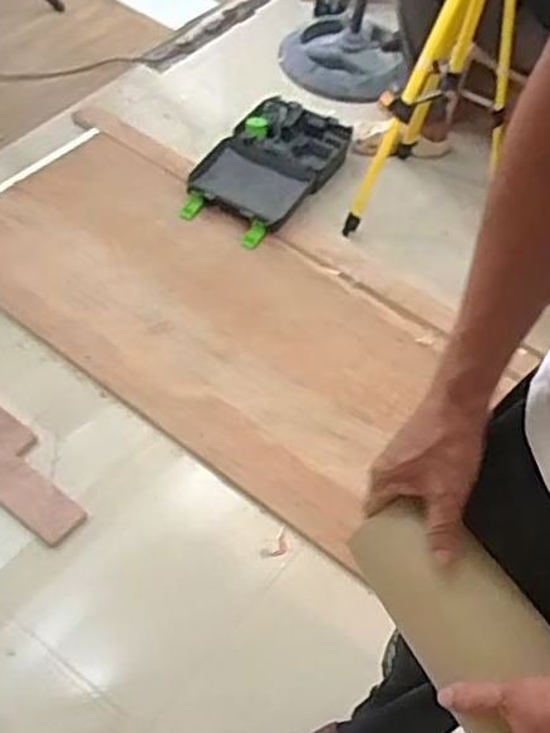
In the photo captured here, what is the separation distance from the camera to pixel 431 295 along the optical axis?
5.623 ft

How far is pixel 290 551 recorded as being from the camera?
4.115 feet

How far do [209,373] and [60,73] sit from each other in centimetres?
114.1

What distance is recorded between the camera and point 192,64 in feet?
7.300

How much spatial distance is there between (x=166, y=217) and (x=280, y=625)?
41.10 inches

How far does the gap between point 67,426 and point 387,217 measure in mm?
956

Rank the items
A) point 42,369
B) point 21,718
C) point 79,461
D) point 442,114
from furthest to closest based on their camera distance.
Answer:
point 442,114 → point 42,369 → point 79,461 → point 21,718

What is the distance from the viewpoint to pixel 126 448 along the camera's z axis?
4.507 ft

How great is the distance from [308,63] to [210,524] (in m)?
1.463

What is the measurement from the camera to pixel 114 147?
6.331ft

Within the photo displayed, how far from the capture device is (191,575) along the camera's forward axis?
122.1cm

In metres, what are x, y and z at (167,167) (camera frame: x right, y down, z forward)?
(-0.278, -0.483, 1.891)

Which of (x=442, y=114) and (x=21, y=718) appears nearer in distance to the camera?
(x=21, y=718)

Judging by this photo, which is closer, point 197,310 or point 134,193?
point 197,310

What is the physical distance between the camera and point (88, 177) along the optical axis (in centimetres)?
185.3

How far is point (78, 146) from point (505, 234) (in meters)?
1.663

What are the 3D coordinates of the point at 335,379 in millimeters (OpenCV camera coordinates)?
(125, 38, 1500)

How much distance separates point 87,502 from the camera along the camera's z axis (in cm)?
128.3

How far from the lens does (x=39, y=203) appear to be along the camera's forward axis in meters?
1.773

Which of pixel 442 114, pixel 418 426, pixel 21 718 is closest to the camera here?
pixel 418 426

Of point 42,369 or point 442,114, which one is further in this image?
point 442,114

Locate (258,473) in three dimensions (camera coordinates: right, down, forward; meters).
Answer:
(-0.034, 0.216, 1.356)

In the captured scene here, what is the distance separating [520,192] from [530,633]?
30.5cm
